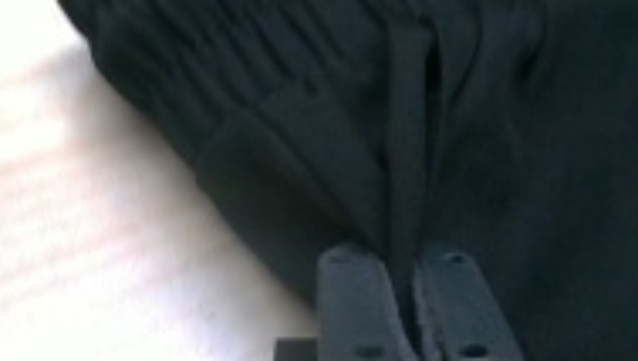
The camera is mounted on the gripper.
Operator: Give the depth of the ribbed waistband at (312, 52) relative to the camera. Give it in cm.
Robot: Maybe 14.0 centimetres.
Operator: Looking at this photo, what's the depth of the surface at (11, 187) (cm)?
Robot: It's about 13.9 centimetres away.
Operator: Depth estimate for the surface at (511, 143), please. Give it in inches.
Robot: 6.2 inches or so.
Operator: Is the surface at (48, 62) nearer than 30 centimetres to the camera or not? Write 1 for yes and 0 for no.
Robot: 1
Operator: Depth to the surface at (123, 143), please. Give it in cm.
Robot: Somewhere near 14.6 centimetres.
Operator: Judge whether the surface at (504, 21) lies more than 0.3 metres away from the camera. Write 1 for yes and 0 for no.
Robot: 0
